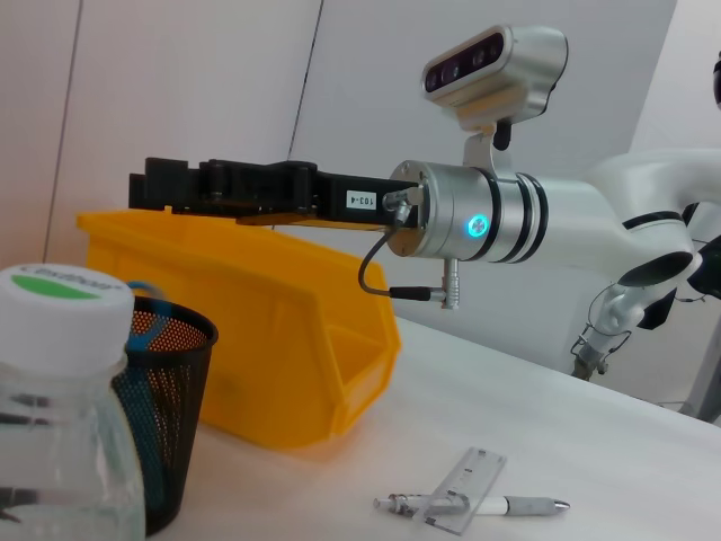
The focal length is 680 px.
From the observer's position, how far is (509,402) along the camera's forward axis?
2.143 ft

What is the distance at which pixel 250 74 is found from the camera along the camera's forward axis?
0.75 m

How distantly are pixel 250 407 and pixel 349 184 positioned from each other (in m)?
0.18

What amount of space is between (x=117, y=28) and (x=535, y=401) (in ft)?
1.64

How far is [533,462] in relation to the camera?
1.778 feet

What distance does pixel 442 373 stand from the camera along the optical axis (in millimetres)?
685

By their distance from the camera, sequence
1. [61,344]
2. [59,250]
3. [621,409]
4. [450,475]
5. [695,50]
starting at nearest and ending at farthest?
[61,344] < [450,475] < [59,250] < [621,409] < [695,50]

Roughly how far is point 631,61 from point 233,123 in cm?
43.8

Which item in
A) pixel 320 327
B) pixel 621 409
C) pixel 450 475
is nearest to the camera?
pixel 320 327

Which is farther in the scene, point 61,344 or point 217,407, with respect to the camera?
point 217,407

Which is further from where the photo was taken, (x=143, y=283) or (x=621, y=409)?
(x=621, y=409)

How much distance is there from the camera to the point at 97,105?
0.55 metres

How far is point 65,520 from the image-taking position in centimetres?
15.8

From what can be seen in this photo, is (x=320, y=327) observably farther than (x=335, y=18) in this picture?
No

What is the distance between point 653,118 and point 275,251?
2.17 meters

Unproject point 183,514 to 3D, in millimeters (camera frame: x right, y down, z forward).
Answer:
(-91, 130, 372)

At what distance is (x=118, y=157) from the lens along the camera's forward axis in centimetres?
59.2

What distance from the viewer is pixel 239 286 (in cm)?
43.5

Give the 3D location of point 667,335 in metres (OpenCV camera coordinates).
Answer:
(1.060, 0.208, 2.336)

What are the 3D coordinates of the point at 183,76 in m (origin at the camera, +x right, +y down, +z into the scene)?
(-0.158, -0.184, 0.642)

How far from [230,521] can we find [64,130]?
32.5cm

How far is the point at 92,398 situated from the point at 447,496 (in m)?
0.34

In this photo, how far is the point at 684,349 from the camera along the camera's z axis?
232.5cm
